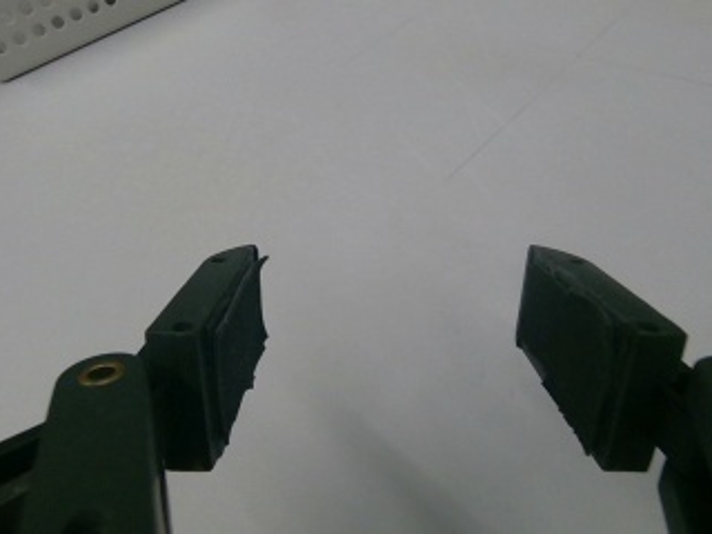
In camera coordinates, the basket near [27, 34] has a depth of 0.34 m.
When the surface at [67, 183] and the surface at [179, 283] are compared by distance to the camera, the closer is the surface at [179, 283].
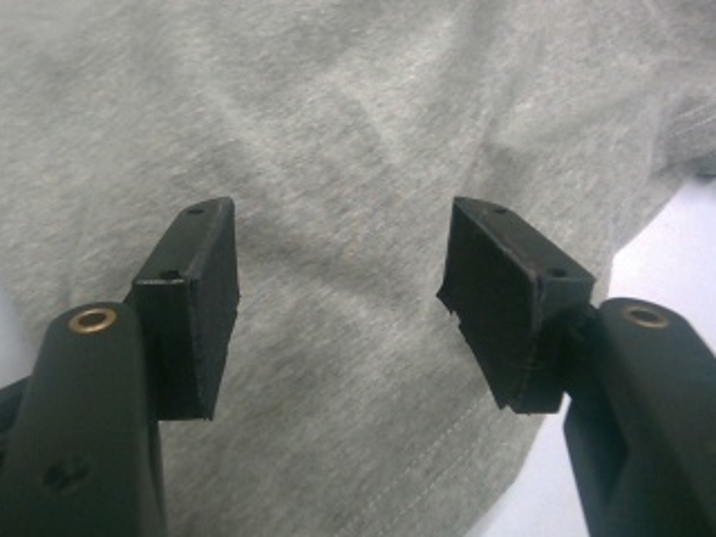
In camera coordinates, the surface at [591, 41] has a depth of 0.23 m.
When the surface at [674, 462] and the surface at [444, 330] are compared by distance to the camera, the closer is the surface at [674, 462].
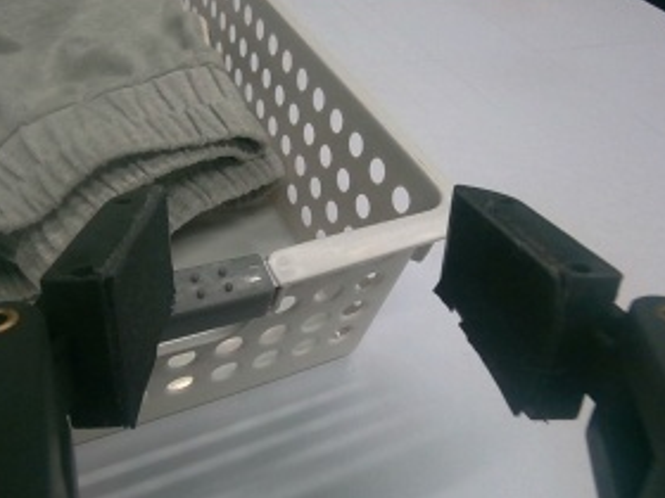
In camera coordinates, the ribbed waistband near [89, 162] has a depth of 0.16 m.
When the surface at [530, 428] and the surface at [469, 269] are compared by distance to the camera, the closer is the surface at [469, 269].
